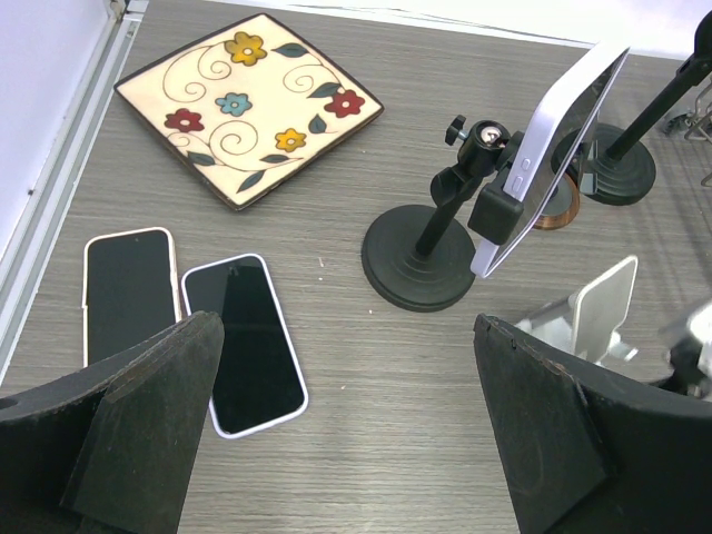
### distance left right from fingers to the phone stand at (x=416, y=250)? Use centimetres.
Right by 6.0 centimetres.

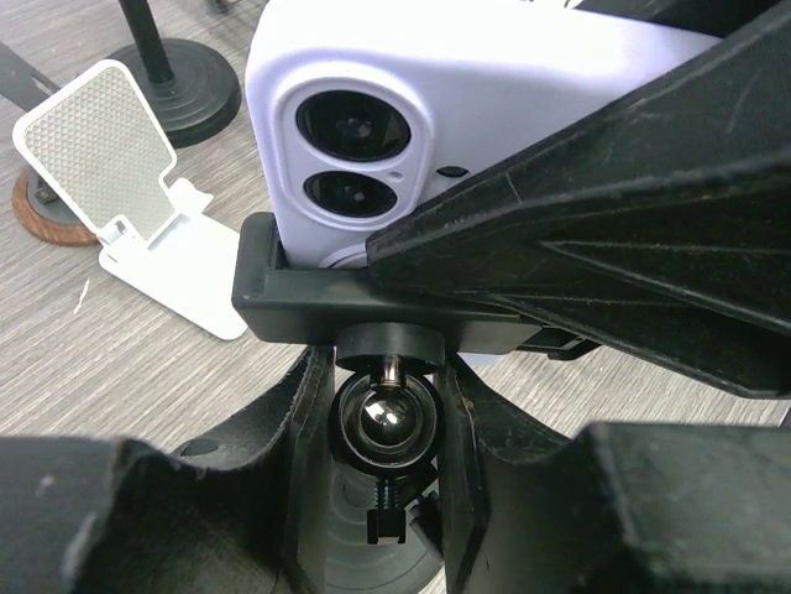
### distance left right from fingers to the white folding stand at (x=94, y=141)? Use centimetres.
Left by 14.2 centimetres.

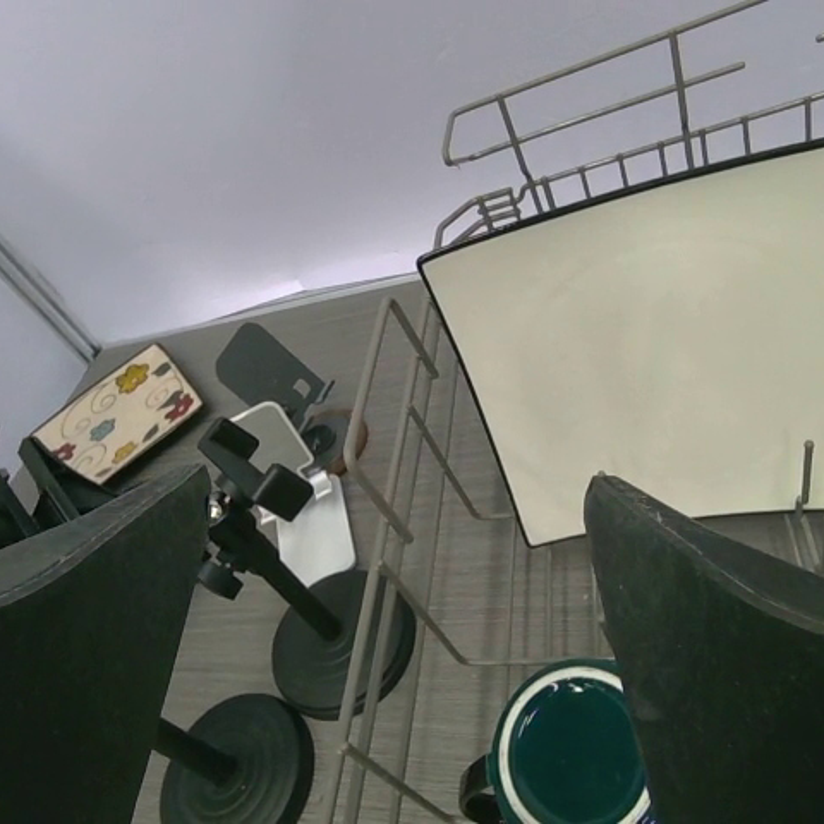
### distance left right from fingers to the teal mug? Use centimetres.
Right by 6.7 centimetres.

